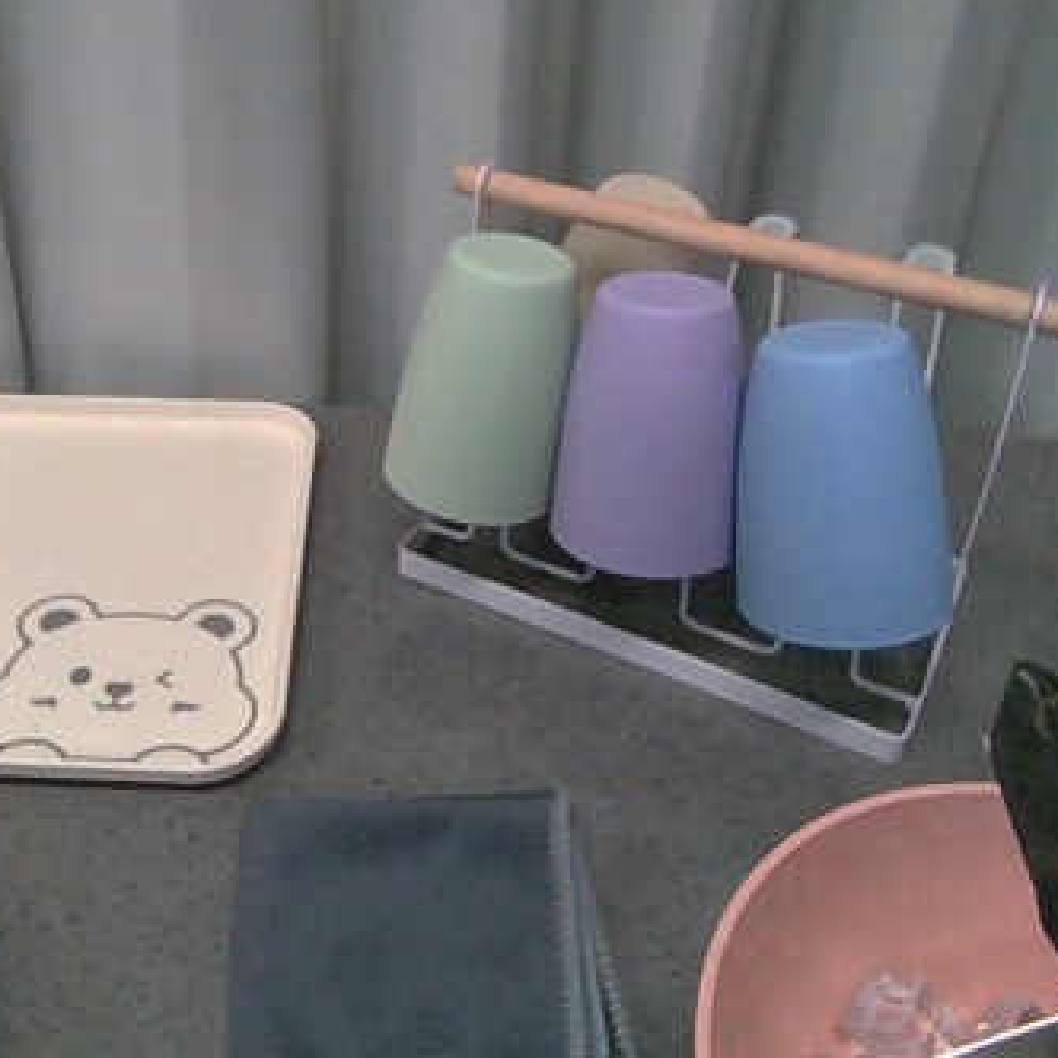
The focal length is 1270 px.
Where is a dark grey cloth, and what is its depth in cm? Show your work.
Pixel: (422, 986)
Endpoints: (231, 984), (610, 973)
Size in pixels = √((610 − 231)² + (984 − 973)²) = 379 px
True size ≈ 12.2 cm
Distance from the camera = focal length × true size ÷ size in pixels = 1270 × 12.2 ÷ 379 = 40.9 cm
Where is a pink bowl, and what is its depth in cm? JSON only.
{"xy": [874, 903], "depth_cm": 36.6}
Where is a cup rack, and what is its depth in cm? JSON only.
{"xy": [677, 632], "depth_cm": 54.9}
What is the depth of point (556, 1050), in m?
0.384
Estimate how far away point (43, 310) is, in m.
0.732
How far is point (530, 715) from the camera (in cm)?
52.2
